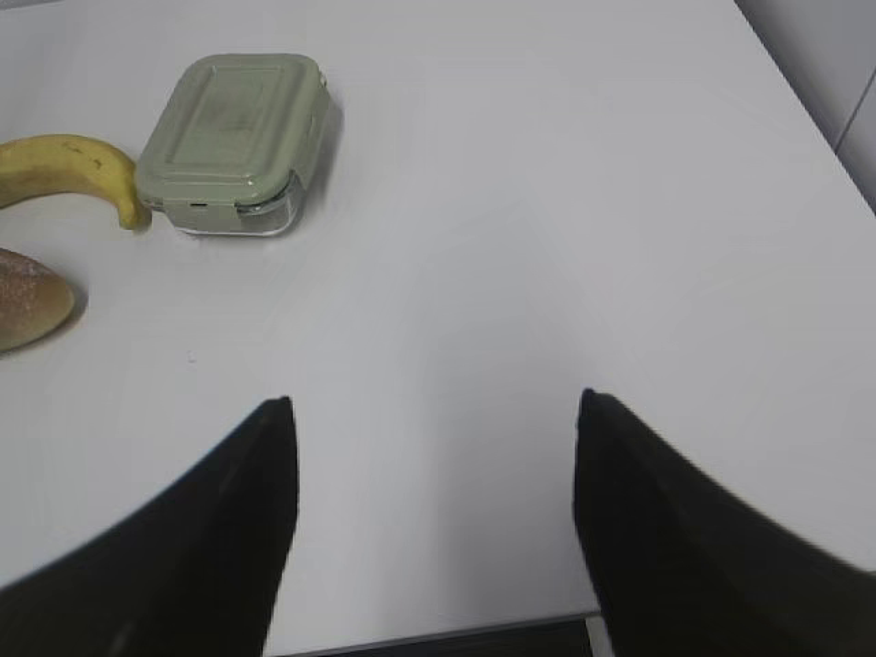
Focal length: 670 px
**Tell me the distance from the camera to the box @ 232,136.**
422 mm

**The box @ 232,136, relative to the gripper: left side or right side?**
left

